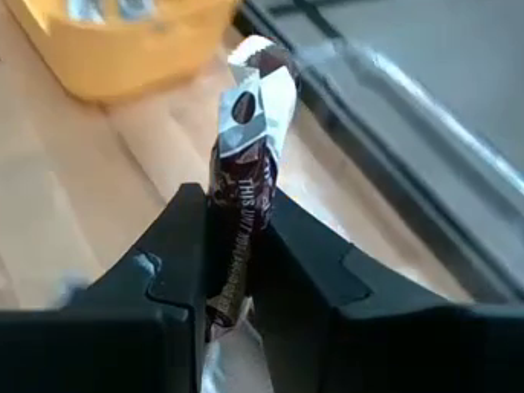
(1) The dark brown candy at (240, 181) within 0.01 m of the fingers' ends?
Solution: nope
